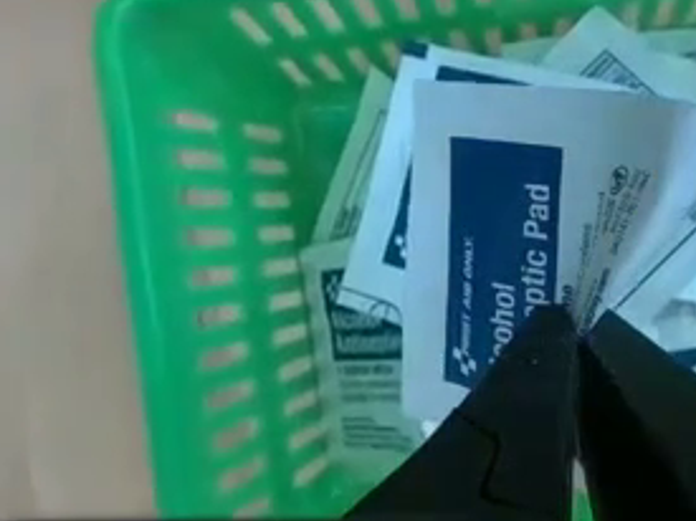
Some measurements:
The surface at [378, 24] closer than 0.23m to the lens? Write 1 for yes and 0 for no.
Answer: 1
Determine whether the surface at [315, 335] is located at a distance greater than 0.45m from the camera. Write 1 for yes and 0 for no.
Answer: 0
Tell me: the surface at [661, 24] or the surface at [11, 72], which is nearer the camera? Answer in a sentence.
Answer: When the surface at [661, 24] and the surface at [11, 72] are compared by distance to the camera, the closer is the surface at [661, 24].
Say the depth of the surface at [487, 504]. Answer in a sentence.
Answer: The estimated depth of the surface at [487, 504] from the camera is 0.060m.
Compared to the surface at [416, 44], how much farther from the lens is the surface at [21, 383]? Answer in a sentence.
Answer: Taking the surface at [416, 44] as the reference, the surface at [21, 383] is farther away by 0.060m.
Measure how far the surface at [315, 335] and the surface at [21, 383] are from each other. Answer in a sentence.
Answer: The estimated distance from the surface at [21, 383] to the surface at [315, 335] is 0.074m.
